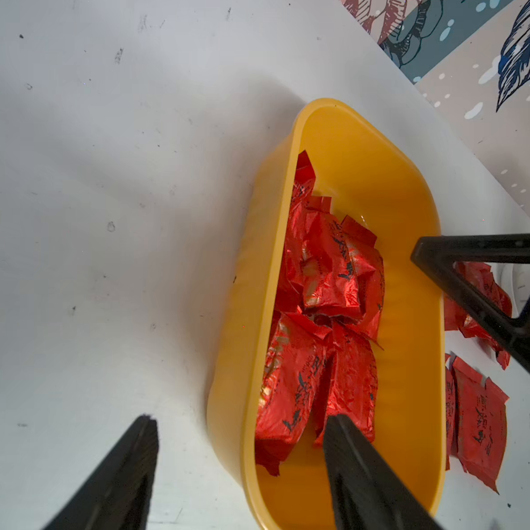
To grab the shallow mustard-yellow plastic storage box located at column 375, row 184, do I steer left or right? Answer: right
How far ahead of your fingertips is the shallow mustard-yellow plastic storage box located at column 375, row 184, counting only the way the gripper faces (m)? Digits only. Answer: 0.206
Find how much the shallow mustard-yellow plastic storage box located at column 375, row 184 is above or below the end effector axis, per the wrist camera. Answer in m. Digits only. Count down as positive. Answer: -0.020
